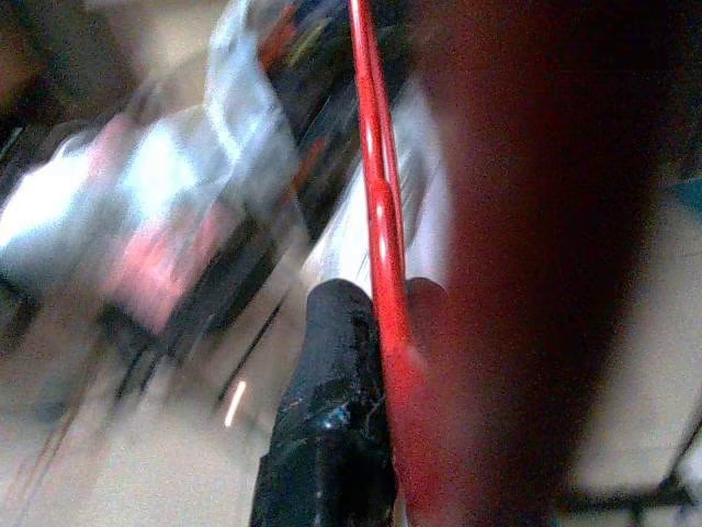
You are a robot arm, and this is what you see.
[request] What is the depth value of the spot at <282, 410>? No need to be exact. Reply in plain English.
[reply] The camera is 64 millimetres from the spot at <282, 410>.
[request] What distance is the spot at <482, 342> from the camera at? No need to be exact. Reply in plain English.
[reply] Around 116 millimetres.
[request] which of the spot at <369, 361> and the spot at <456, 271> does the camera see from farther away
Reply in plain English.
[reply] the spot at <456, 271>
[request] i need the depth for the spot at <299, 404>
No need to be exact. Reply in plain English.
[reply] The depth is 63 millimetres.
